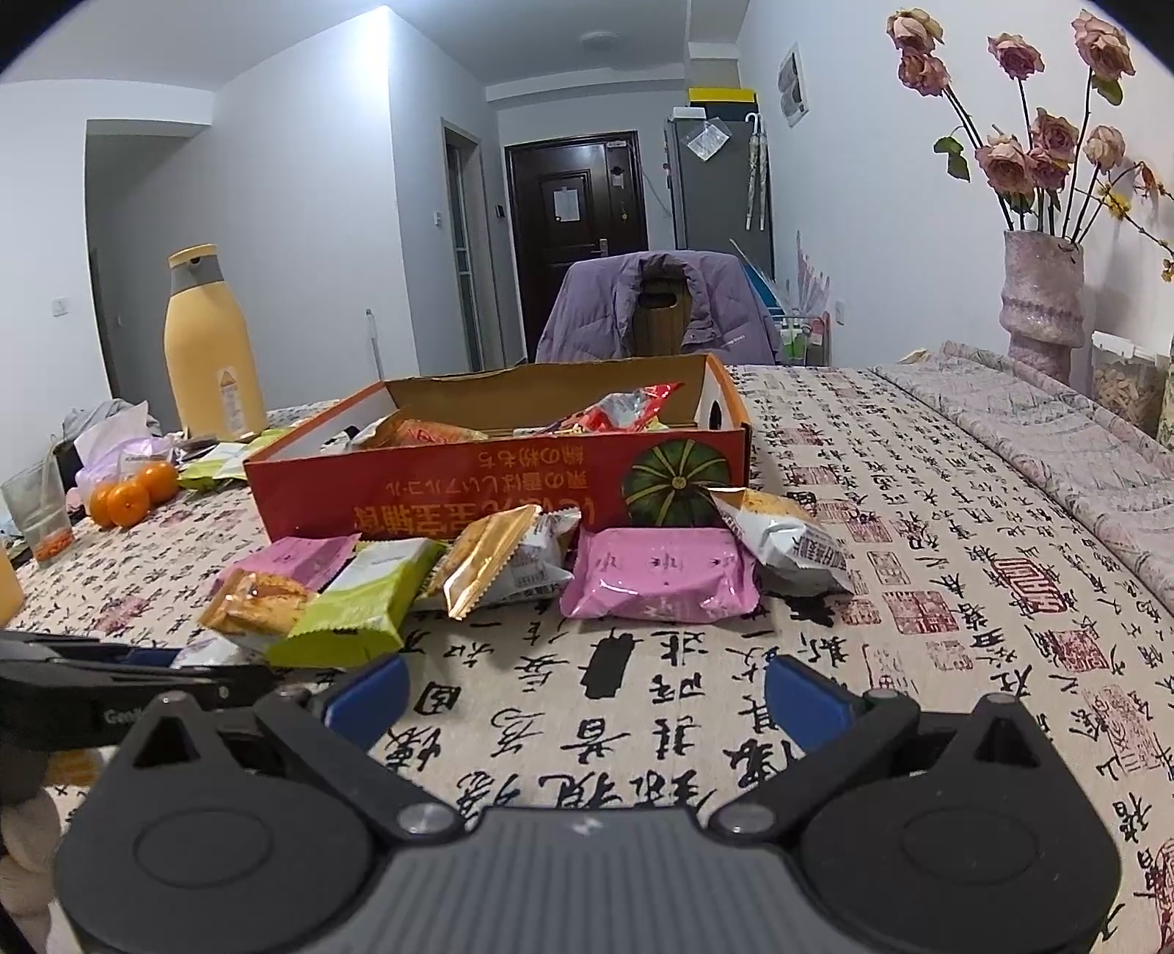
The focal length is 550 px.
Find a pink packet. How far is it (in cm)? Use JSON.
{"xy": [629, 571], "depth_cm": 25.5}
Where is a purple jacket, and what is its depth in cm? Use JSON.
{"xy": [588, 326], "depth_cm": 125.1}
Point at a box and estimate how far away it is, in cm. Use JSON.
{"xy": [646, 478], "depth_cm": 28.7}
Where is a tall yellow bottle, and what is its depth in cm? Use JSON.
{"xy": [205, 332], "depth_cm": 58.5}
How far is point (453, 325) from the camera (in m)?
3.294
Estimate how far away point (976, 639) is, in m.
0.203
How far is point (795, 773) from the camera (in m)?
0.064
